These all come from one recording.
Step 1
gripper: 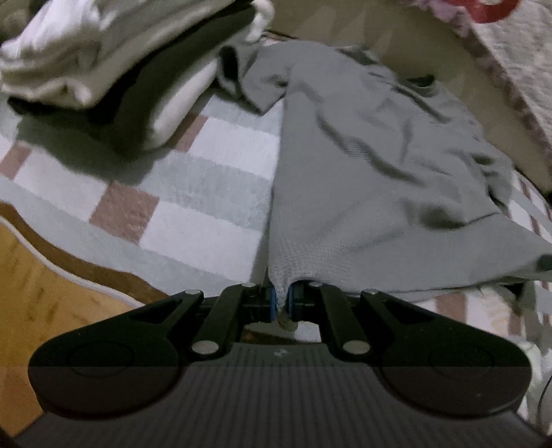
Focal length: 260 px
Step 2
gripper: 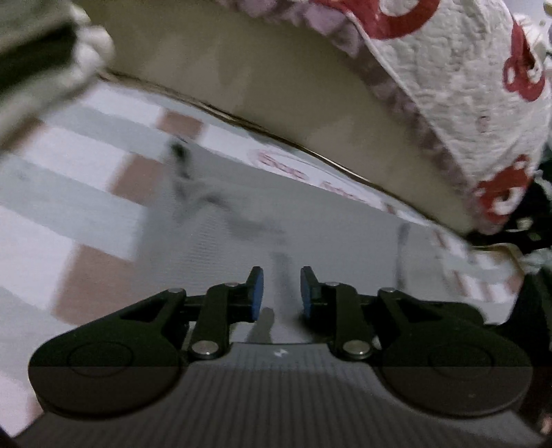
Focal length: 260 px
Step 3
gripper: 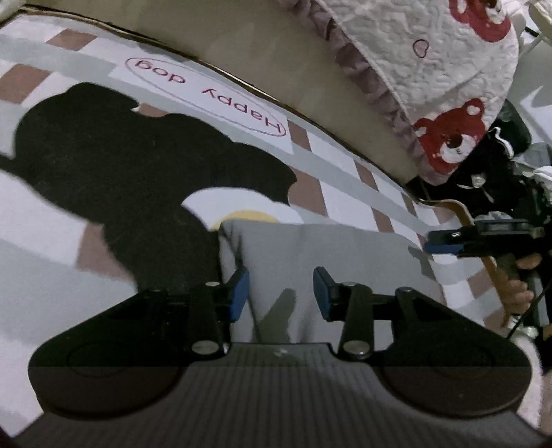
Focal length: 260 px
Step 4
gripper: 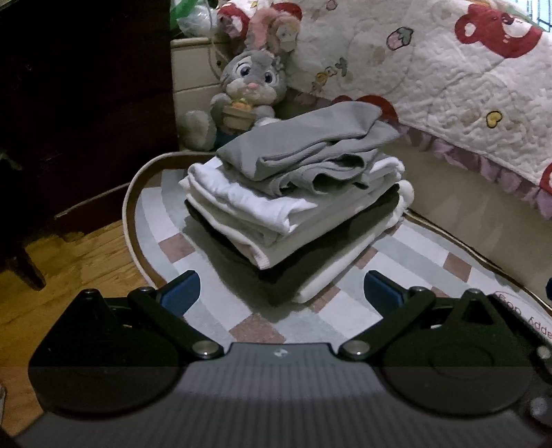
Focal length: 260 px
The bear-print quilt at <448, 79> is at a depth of 39 cm.
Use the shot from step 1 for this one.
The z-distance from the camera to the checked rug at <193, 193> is 26 cm.
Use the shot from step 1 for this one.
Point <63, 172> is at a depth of 23 cm.
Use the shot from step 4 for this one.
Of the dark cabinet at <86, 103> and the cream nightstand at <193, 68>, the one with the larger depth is the cream nightstand.
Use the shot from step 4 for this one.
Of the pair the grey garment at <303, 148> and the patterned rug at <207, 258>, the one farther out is the patterned rug.
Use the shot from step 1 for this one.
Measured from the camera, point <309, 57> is 41 cm away.
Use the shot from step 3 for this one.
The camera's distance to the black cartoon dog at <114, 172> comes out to 19 cm.
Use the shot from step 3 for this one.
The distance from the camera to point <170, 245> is 20 cm.
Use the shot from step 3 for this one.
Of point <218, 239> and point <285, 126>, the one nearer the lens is point <218, 239>.
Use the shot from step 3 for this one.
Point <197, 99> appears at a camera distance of 32 cm.
